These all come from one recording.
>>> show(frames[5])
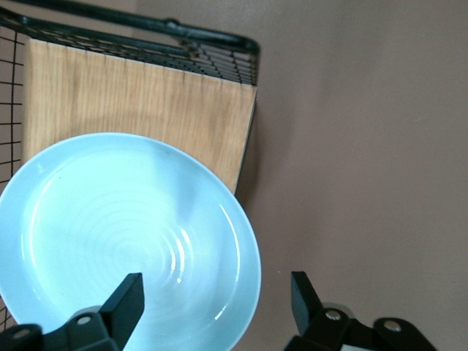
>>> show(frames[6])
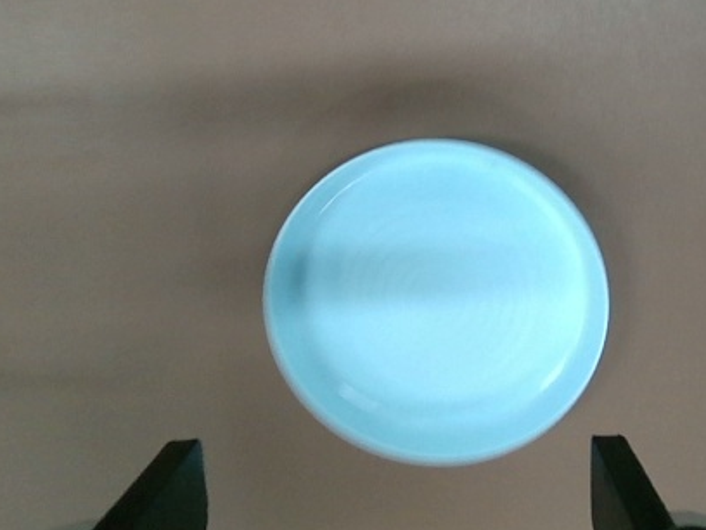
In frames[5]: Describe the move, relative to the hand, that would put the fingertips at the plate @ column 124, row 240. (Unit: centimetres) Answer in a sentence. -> I'd say 6.4 cm left, 1.4 cm up and 2.8 cm forward.
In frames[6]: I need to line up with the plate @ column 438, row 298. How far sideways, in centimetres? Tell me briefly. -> 1.1 cm right, roughly.
